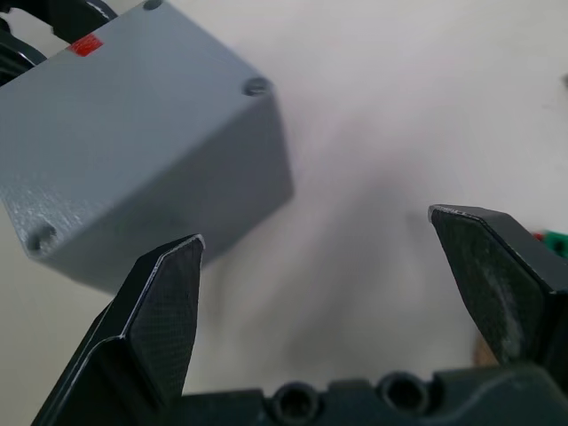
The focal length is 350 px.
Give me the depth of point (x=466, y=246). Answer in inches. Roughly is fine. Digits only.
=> 3
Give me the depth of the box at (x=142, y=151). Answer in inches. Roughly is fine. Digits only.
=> 3
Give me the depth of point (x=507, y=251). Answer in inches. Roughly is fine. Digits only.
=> 3
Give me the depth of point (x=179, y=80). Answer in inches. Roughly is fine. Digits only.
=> 4
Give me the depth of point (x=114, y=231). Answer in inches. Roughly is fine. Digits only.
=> 3
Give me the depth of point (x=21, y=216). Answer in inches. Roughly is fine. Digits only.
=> 3
